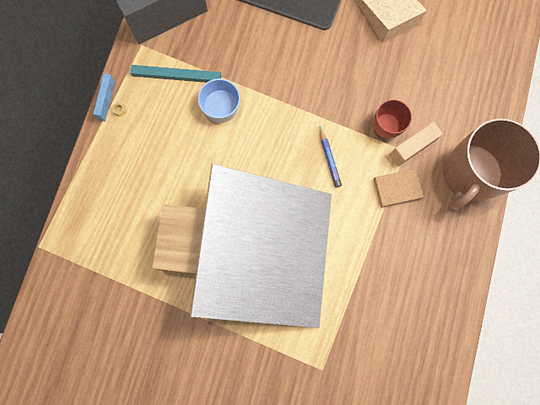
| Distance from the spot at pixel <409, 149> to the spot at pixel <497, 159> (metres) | 0.13 |
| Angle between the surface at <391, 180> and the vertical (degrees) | 90 |
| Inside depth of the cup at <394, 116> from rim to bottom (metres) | 0.04 |
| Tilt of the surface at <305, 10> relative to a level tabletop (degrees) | 0 |
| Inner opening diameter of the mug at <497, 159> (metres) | 0.08 |
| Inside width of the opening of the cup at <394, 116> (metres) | 0.04 |
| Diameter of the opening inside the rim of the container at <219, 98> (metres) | 0.05 |
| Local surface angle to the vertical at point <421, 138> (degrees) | 90 |
